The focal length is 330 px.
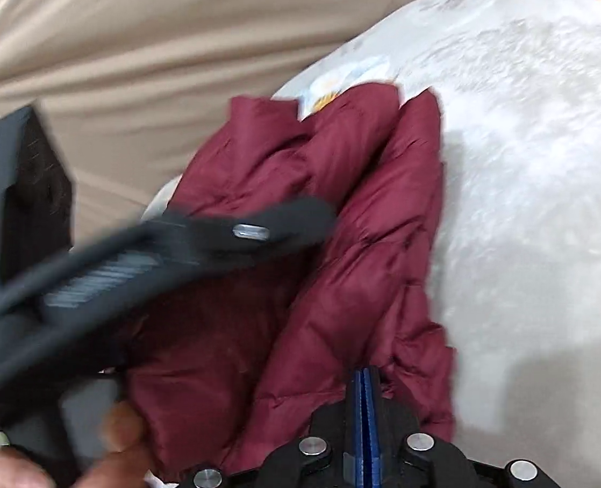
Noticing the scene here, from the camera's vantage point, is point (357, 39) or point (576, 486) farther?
point (357, 39)

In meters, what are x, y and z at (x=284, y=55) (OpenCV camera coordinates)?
(-0.044, -0.358, 0.559)

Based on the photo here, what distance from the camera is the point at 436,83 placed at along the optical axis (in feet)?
0.955

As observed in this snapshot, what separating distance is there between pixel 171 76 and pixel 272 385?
639 millimetres

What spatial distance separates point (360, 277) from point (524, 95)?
0.196 m

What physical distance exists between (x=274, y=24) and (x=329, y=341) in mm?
577

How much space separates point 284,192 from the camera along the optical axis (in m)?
0.160

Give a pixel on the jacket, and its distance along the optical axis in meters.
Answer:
(351,257), 0.143 meters

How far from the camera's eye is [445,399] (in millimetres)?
107

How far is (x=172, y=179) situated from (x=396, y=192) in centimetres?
74.6

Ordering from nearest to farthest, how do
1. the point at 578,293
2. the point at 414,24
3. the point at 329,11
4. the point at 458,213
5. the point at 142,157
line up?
1. the point at 578,293
2. the point at 458,213
3. the point at 414,24
4. the point at 329,11
5. the point at 142,157

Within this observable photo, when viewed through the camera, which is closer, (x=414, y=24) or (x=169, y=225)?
(x=169, y=225)

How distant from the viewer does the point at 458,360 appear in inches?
4.91

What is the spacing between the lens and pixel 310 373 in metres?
0.121

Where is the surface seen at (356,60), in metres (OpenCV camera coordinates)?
(0.072, -0.282, 0.446)

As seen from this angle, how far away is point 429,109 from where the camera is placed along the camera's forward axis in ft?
0.638

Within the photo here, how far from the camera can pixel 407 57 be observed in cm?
35.9

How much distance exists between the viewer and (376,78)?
384mm
